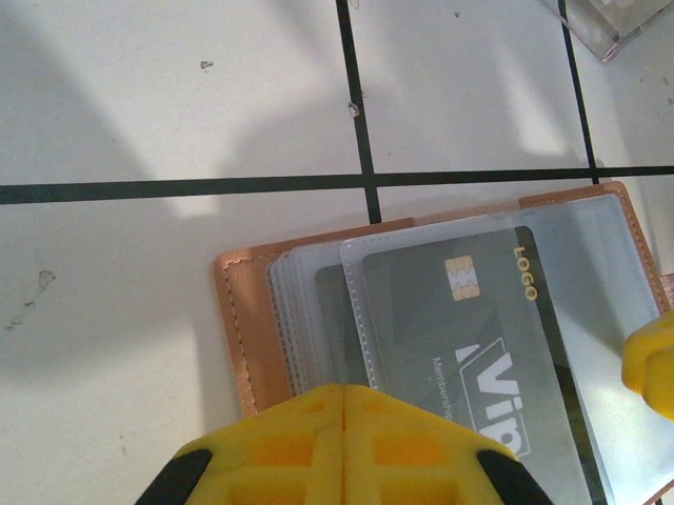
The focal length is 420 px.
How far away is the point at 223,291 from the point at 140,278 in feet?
0.060

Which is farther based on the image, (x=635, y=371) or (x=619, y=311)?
(x=619, y=311)

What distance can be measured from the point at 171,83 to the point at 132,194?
2.9 centimetres

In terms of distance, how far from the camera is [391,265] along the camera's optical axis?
104 millimetres

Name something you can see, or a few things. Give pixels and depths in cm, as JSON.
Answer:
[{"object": "grey chip card", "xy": [474, 336], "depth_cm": 11.1}]

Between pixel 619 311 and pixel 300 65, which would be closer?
pixel 300 65

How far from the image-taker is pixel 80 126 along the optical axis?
0.091 m

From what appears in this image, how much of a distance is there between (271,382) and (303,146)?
0.061 m

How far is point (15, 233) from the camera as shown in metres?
0.084

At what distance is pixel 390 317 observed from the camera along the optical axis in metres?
0.102

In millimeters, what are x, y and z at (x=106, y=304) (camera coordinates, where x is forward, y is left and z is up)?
(89, 49, -11)

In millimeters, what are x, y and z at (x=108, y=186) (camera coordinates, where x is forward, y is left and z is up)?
(92, 50, 15)

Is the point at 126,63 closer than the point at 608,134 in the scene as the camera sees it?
Yes

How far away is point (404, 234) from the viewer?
0.108 metres

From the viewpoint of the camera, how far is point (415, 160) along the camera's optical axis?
0.126m

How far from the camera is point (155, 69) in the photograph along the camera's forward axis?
99 millimetres

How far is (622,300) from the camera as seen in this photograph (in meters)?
0.152

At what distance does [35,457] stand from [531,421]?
0.118m
